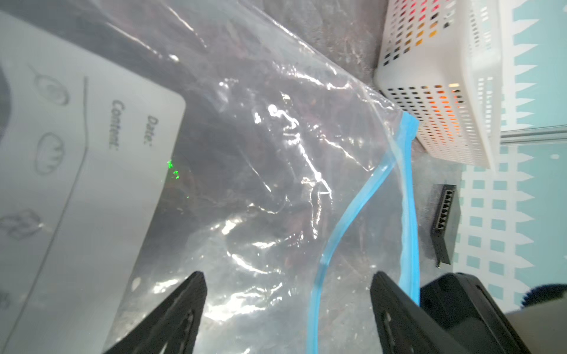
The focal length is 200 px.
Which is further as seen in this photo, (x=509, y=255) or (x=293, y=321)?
(x=509, y=255)

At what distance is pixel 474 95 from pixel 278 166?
0.695 feet

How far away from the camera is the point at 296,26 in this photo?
18.7 cm

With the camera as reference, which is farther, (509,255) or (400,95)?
(509,255)

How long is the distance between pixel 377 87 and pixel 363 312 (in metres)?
0.290

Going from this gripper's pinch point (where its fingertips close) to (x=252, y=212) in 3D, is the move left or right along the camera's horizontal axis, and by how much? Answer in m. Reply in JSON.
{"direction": "left", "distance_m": 0.027}

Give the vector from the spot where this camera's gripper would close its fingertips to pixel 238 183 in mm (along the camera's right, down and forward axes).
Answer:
(-36, -42, 57)

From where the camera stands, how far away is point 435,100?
0.805ft

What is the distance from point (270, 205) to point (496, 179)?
85.1 cm

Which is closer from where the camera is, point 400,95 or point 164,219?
point 164,219

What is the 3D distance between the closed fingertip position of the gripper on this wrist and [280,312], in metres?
0.106

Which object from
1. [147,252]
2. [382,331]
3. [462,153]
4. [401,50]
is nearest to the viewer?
[382,331]

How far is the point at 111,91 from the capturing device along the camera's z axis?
10.4 centimetres

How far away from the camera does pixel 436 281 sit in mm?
146

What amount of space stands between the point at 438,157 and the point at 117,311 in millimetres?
518

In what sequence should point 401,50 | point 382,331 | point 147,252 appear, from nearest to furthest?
point 382,331, point 147,252, point 401,50

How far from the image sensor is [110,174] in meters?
0.104

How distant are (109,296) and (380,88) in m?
0.330

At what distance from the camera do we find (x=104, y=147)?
10.2 centimetres

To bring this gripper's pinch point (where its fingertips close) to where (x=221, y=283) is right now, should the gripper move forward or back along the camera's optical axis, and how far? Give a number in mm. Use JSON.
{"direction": "forward", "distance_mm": 48}

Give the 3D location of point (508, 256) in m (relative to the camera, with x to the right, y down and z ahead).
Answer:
(0.639, 0.231, 0.572)

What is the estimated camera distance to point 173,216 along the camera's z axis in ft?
0.402

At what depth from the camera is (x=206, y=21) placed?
0.134 meters

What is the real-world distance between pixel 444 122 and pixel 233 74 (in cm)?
29.8

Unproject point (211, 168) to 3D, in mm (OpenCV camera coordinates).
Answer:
(-52, -1, 137)

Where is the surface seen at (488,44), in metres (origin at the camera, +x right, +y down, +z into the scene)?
(0.419, -0.246, 0.411)

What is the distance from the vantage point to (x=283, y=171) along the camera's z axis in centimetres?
17.8
